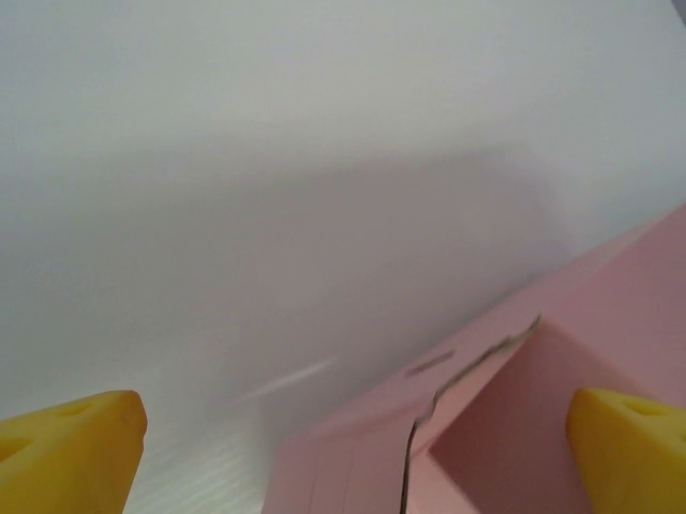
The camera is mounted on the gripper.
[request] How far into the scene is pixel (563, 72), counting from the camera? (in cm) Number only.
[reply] 36.7
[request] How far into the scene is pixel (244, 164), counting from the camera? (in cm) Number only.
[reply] 21.5
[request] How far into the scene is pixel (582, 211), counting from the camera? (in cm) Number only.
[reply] 32.4
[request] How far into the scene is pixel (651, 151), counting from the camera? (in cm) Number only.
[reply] 39.5
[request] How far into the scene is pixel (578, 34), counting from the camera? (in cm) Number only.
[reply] 39.6
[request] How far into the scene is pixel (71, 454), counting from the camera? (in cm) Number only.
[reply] 7.2
